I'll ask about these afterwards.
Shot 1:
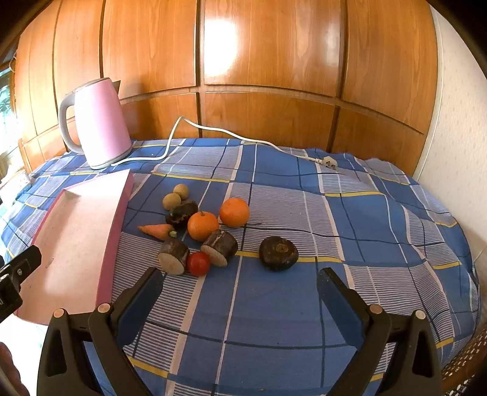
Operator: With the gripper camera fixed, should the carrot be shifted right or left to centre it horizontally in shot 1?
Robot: right
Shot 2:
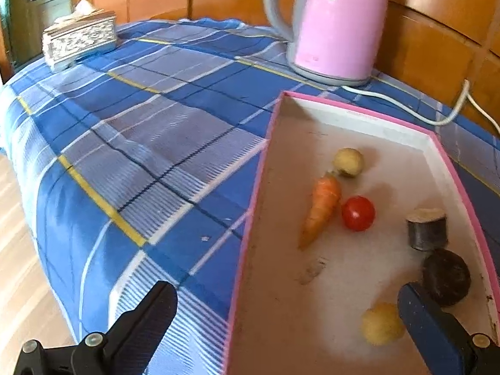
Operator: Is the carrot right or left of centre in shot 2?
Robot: right
